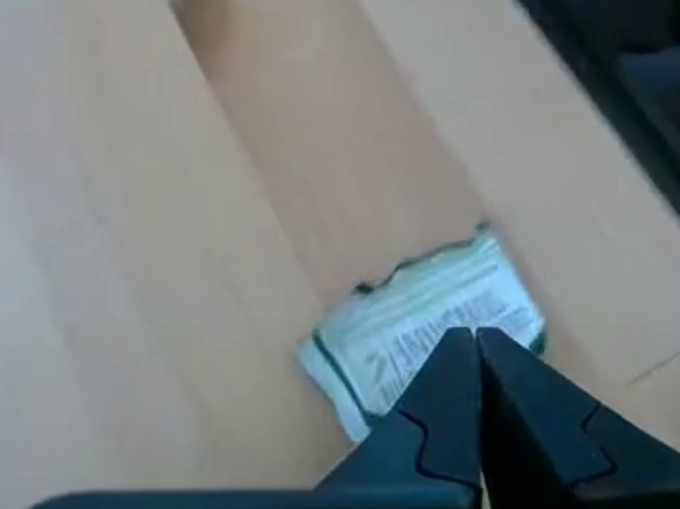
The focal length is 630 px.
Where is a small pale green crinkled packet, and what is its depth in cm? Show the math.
Location: (454, 289)
Edge pixels: (318, 382), (521, 283)
Span in the image = sqrt((521 - 318)**2 + (382 - 283)**2) = 226 px
Physical span ~ 4.6 cm
Depth = focal length * physical span / span in the image = 630 * 4.6 / 226 = 12.8 cm
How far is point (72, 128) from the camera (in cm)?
14.0
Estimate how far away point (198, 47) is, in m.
0.156
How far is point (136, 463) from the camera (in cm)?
11.1
